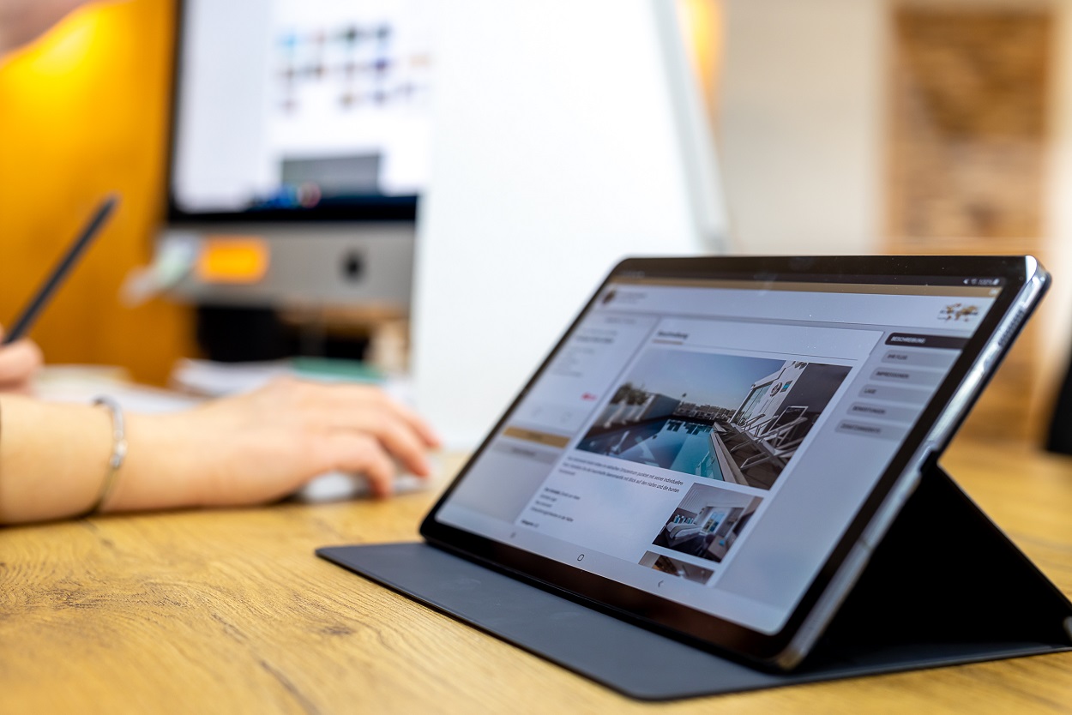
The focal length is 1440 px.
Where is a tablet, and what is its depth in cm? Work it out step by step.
Position in the image: (734, 436)
Opposite edges: (455, 552), (1047, 282)
Size in the image = √((1047 − 455)² + (552 − 282)²) = 651 px
Physical size ≈ 25.7 cm
Depth = focal length × physical size ÷ size in the image = 1440 × 25.7 ÷ 651 = 56.8 cm
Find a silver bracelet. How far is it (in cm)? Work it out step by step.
Position in the image: (115, 453)
Opposite edges: (99, 510), (117, 402)
Size in the image = √((117 − 99)² + (510 − 402)²) = 109 px
Physical size ≈ 5.6 cm
Depth = focal length × physical size ÷ size in the image = 1440 × 5.6 ÷ 109 = 74.0 cm
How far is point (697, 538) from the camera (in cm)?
55.3
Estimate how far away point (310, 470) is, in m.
0.793
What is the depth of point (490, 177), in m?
1.038
